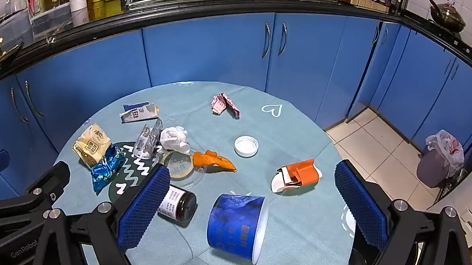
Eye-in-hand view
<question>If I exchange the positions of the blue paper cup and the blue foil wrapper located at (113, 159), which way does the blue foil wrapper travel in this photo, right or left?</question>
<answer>Right.</answer>
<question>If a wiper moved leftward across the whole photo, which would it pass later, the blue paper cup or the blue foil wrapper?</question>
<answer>The blue foil wrapper.</answer>
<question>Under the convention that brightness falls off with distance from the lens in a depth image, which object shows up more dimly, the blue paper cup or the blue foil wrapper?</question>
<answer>The blue foil wrapper.</answer>
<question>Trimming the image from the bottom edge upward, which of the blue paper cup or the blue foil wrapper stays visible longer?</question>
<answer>The blue foil wrapper.</answer>
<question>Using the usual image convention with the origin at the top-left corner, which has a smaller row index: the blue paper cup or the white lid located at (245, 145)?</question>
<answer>The white lid.</answer>
